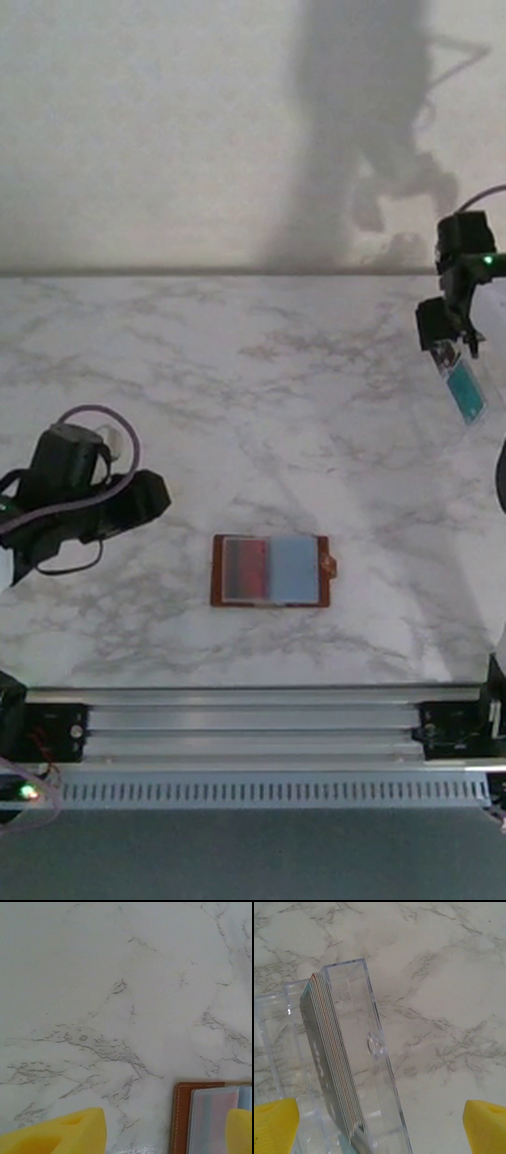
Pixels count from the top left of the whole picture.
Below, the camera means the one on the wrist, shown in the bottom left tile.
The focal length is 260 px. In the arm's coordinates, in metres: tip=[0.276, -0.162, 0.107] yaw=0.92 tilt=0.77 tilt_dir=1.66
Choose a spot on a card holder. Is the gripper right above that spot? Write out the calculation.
Card holder: pixel (183, 1148)
Where the gripper would land: (82, 1080)
Offset right in the picture ≈ 0.081 m
Offset up in the picture ≈ -0.063 m
Picture right, in the arm's axes = (cos(yaw), sin(yaw)) = (cos(0.92), sin(0.92)) = (0.606, 0.796)
Picture up, in the arm's axes = (-sin(yaw), cos(yaw)) = (-0.796, 0.606)
Move = offset right × picture right + offset up × picture up = 0.081 × (0.606, 0.796) + (-0.063) × (-0.796, 0.606) = (0.099, 0.026) m
Goal = tip + move = (0.276, -0.162) + (0.099, 0.026) = (0.375, -0.136) m
Distance to move = √(0.099² + 0.026²) = 0.102 m
Lined up (within 0.02 m)? 0.102 ≥ 0.02, so no
